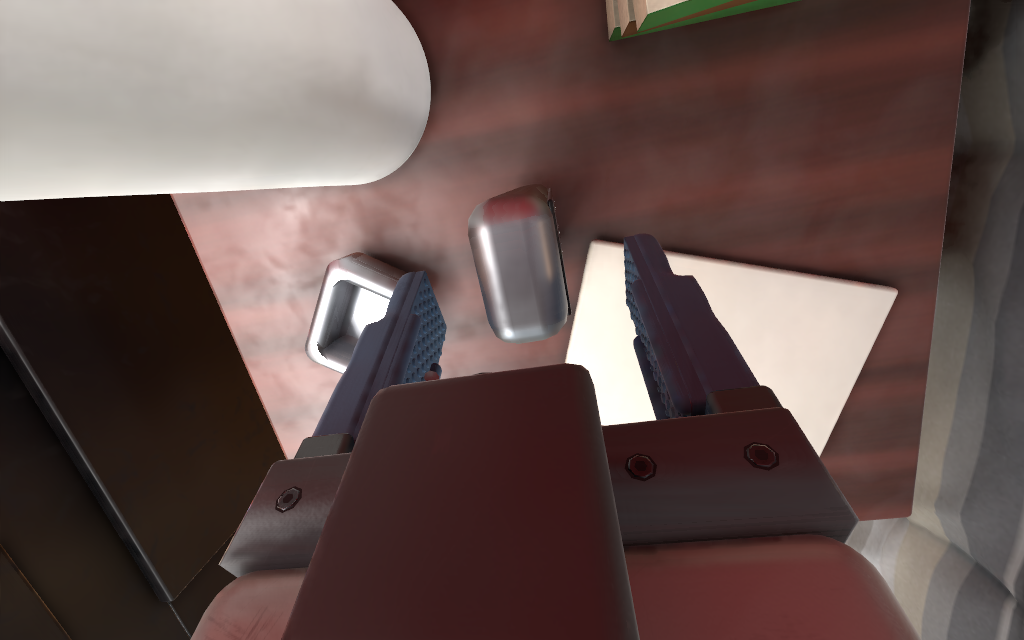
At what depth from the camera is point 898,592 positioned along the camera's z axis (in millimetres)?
499

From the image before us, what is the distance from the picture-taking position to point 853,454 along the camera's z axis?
11.83 inches

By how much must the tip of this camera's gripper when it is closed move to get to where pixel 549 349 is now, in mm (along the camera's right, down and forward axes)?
(20, 34, 136)

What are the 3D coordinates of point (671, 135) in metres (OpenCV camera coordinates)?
(0.093, -0.108, 0.244)

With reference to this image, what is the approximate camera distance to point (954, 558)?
1.427 ft

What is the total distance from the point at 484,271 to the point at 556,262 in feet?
0.070

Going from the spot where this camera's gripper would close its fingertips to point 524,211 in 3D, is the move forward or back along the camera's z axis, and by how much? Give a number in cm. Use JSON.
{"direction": "back", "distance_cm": 4.2}

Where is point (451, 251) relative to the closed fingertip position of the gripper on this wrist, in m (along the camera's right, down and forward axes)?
(-0.046, -0.032, 0.120)

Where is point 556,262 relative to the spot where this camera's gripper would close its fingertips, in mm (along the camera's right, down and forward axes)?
(7, -4, -35)

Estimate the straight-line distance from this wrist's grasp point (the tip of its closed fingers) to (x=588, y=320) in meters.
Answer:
0.128

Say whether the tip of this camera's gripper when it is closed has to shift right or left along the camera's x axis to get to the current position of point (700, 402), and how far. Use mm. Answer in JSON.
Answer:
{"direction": "right", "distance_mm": 32}

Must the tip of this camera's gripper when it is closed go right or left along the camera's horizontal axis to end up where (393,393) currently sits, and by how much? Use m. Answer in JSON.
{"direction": "left", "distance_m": 0.022}

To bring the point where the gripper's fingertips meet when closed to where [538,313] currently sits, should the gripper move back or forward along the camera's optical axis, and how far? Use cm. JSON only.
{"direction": "back", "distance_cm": 3.4}

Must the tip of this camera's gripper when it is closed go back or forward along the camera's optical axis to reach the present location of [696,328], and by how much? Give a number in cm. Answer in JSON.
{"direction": "back", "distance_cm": 5.7}

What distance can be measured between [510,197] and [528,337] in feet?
0.137

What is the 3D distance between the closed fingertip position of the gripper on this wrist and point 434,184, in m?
0.140

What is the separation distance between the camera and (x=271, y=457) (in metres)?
0.600

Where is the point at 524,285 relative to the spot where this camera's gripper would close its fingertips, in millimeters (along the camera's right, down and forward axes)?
(-2, 3, -37)

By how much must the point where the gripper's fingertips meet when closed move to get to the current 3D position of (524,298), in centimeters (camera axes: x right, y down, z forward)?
(-0.2, 0.7, -3.5)
